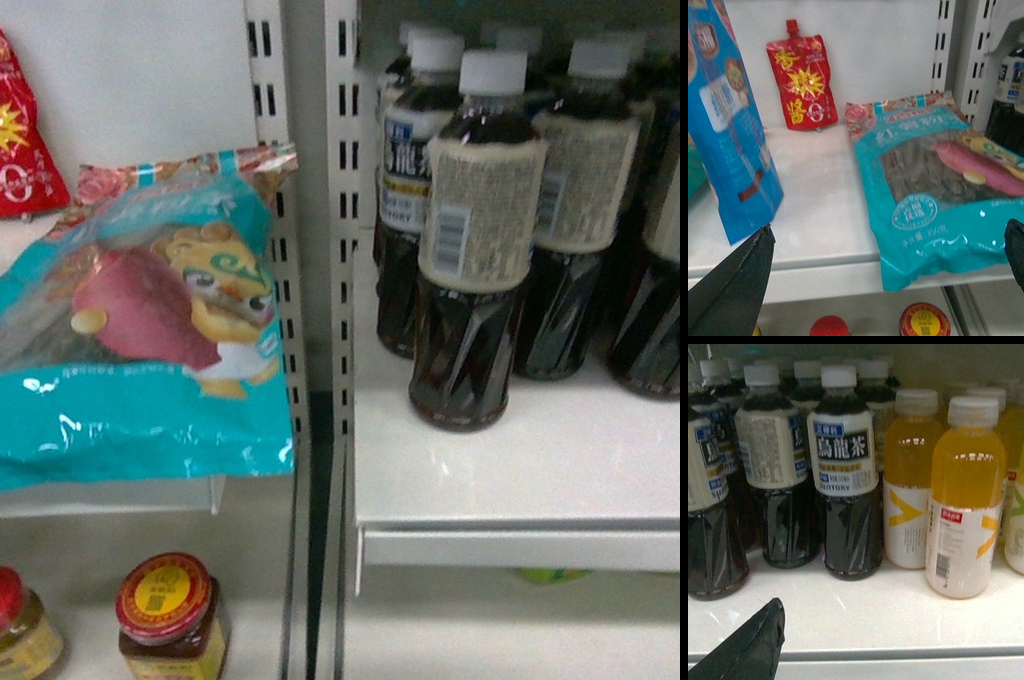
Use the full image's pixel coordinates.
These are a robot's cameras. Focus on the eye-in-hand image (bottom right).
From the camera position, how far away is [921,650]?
0.912 feet

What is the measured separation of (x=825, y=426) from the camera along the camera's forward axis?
291 millimetres

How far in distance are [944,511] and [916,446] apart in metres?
0.06

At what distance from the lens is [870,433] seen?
0.30 metres

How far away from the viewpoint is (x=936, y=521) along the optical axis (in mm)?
298

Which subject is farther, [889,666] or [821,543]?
[821,543]

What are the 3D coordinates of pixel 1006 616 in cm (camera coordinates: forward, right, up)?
(29.9, 13.8, -9.5)

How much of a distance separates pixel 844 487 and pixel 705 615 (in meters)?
0.18

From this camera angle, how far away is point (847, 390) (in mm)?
303

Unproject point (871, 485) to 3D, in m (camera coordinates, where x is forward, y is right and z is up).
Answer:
(0.321, 0.015, 0.024)

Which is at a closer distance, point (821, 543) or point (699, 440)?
point (699, 440)

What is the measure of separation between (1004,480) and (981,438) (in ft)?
0.20

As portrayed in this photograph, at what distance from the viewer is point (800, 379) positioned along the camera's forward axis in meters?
0.38

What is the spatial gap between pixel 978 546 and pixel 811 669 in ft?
0.57

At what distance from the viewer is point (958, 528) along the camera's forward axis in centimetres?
28.7

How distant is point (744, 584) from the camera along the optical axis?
14.64 inches

